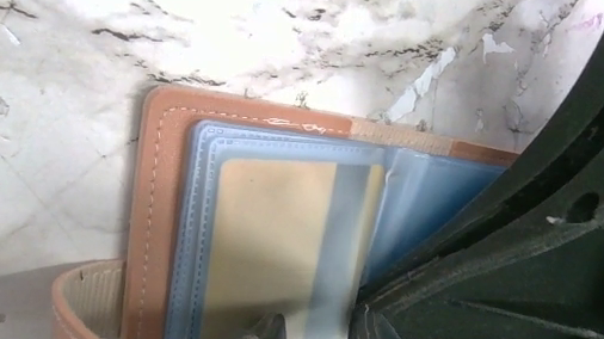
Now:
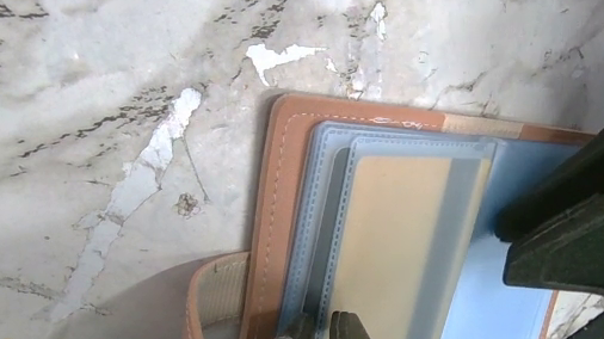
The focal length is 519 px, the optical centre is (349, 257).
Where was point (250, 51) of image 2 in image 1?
[486, 40]
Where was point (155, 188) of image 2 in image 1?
[414, 111]
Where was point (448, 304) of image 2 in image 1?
hidden
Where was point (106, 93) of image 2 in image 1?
[418, 36]
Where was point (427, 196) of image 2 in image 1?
moved
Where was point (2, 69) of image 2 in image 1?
out of view
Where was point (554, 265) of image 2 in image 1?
moved
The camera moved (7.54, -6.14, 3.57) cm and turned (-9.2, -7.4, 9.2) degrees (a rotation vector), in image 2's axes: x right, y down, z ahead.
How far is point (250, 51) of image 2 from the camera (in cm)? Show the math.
Match in image 1: (486, 40)
Lens distortion: small
Corrected for the turn = (486, 40) rotated by (9.2, 7.4, -9.2) degrees = (528, -106)
Shift in x = 528 − 250 = 278 px
Pixels from centre = 528 − 349 = 179 px
Depth = (focal length × move right − pixels from centre × move ahead) ÷ shift = (519 × 7.54 − 179 × 3.57) ÷ 278 = (3913.26 − 639.03) ÷ 278 = 3274.23 ÷ 278 = 11.8 cm
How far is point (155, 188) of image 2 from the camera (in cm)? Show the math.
Match in image 1: (414, 111)
Lens distortion: small
Corrected for the turn = (414, 111) rotated by (9.2, 7.4, -9.2) degrees = (456, -4)
Shift in x = 456 − 155 = 301 px
Pixels from centre = 456 − 349 = 107 px
Depth = (focal length × move right − pixels from centre × move ahead) ÷ shift = (519 × 7.54 − 107 × 3.57) ÷ 301 = (3913.26 − 381.99) ÷ 301 = 3531.27 ÷ 301 = 11.7 cm
